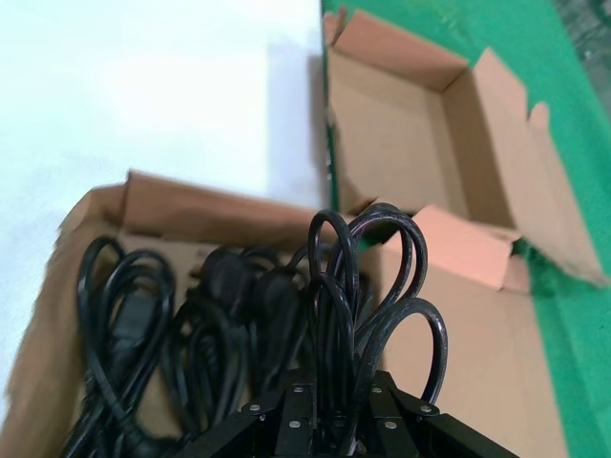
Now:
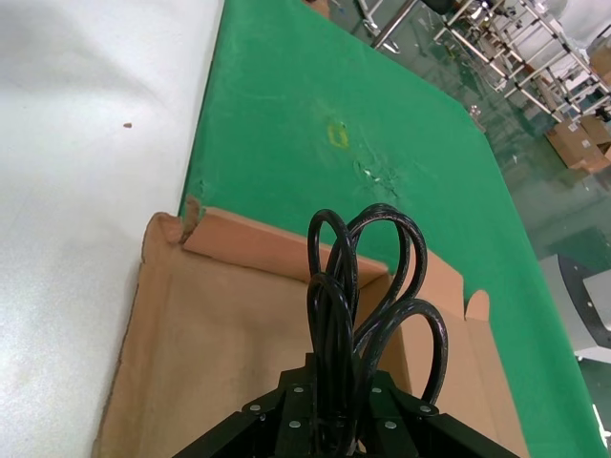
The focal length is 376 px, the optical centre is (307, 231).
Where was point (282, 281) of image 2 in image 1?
[393, 77]
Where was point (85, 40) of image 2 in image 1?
out of view
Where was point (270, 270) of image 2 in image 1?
[386, 68]
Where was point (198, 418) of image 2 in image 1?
[360, 135]
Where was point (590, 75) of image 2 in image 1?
out of view
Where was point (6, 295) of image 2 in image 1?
[249, 66]
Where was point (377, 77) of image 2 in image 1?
out of view
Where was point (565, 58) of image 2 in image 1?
out of view
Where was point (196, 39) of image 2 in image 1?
out of view
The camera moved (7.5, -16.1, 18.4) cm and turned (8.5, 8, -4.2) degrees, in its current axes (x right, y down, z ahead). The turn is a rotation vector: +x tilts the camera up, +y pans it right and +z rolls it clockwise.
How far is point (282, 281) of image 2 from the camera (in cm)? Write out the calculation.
Same point in image 1: (393, 77)
Lens distortion: small
With the camera's turn undone = (393, 77) rotated by (-8.5, -8, 4.2) degrees = (345, 146)
Shift in y = 146 − 281 = -135 px
Pixels from centre = 146 − 231 = -85 px
Depth = (focal length × move down − pixels from centre × move ahead) ÷ shift = (376 × (-16.1) − (-85) × 18.4) ÷ (-135) = (-6053.6 − (-1564)) ÷ (-135) = -4489.6 ÷ (-135) = 33.3 cm
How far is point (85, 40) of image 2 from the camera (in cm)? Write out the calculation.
Same point in image 1: out of view, so can't triangulate
Depth by eye ≈ 34.8 cm
